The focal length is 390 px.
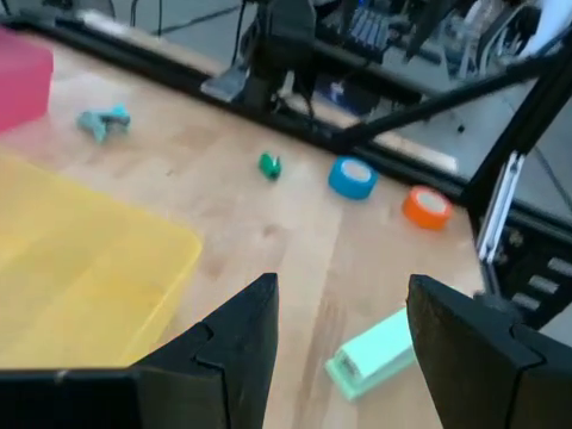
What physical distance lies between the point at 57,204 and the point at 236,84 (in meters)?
0.385

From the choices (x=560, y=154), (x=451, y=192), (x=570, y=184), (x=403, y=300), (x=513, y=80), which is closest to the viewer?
(x=403, y=300)

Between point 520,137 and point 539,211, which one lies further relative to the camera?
point 539,211

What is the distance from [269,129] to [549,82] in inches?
14.53

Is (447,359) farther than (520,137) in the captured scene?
No

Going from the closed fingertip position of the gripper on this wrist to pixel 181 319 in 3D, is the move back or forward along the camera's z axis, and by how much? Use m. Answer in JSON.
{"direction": "forward", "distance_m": 0.190}

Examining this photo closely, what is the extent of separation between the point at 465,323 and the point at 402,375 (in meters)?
0.272

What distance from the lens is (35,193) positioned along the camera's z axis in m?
0.294

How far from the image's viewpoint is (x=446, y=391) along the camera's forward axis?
81mm

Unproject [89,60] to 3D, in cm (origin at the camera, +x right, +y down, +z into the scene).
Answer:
(-28.7, -22.7, 57.9)

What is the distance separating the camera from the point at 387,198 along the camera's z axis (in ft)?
1.727

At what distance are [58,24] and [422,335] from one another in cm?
72.1

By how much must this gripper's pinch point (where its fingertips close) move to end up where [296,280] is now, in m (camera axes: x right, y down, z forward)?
(-0.005, 0.042, 0.254)

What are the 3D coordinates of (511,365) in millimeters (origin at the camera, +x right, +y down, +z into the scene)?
(36, 24, 59)

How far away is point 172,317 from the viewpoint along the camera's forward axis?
29.8cm

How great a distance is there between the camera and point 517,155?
0.508m

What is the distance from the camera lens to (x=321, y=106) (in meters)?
0.646

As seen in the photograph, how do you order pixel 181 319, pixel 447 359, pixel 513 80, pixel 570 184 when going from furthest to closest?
pixel 570 184
pixel 513 80
pixel 181 319
pixel 447 359

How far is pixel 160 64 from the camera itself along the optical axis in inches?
23.96

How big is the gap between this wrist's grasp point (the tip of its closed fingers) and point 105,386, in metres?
0.079

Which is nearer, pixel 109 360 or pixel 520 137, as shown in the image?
pixel 109 360

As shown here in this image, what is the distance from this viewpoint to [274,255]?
380mm

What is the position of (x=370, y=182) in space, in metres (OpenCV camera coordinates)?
(0.109, -0.041, 0.497)

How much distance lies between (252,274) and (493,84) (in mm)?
385

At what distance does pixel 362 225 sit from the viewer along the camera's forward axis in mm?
462

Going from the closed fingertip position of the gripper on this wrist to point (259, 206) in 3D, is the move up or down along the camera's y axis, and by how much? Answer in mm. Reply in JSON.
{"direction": "up", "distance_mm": 29}

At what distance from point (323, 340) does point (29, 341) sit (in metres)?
0.209
